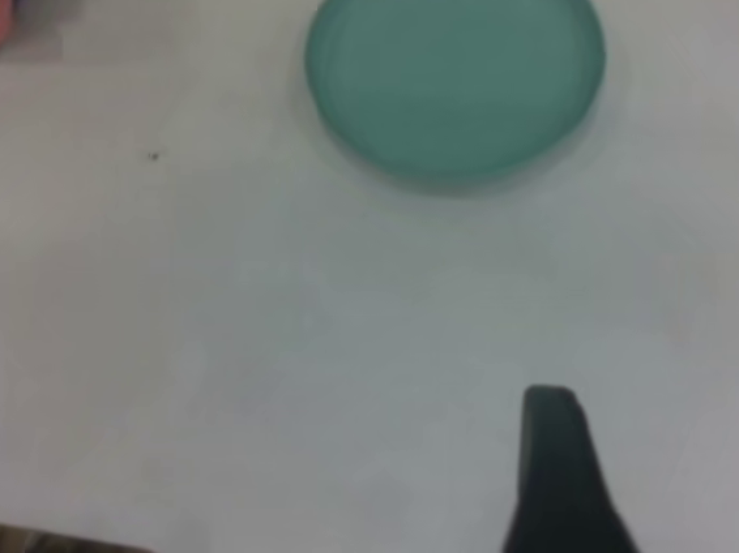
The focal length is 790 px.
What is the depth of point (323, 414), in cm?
45.6
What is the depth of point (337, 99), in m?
0.541
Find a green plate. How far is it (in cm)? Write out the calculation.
Position in the image: (455, 60)
Opposite edges: (307, 59), (605, 59)
Span in the image = 605 − 307 = 298 px
Real span ≈ 20.0 cm
Depth = focal length × real span ÷ span in the image = 790 × 20.0 ÷ 298 = 53.0 cm
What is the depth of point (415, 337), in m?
0.470
